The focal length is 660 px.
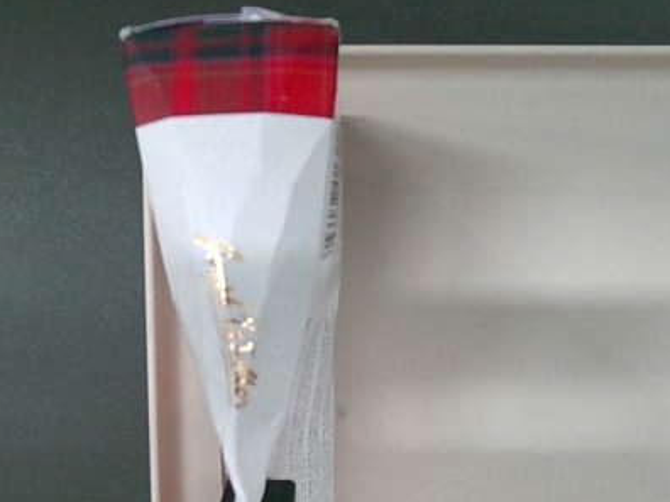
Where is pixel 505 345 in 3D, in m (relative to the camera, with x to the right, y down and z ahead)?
(0.062, 0.035, 0.243)

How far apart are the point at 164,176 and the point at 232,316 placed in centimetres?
3.1

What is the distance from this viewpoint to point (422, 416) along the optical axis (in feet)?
0.793

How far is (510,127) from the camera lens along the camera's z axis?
0.242m

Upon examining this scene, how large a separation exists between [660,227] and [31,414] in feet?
0.798

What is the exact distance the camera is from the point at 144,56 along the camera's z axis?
12.9 cm

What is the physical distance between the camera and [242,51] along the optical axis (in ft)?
0.416

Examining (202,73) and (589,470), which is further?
(589,470)

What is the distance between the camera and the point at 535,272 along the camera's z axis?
0.798 ft

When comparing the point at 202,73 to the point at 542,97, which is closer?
the point at 202,73

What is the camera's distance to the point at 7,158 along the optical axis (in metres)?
0.236

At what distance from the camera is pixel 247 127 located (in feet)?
0.415

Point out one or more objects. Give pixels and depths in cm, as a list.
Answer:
- red cookie box (239, 223): 12.5 cm
- cream-pink tray (569, 310): 24.4 cm

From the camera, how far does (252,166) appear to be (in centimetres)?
12.6

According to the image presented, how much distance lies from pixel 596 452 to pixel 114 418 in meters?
0.182

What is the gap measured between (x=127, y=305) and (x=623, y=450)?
19.3cm

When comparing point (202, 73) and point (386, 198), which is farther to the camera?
point (386, 198)

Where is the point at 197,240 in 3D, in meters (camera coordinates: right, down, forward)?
(-0.027, -0.002, 0.125)
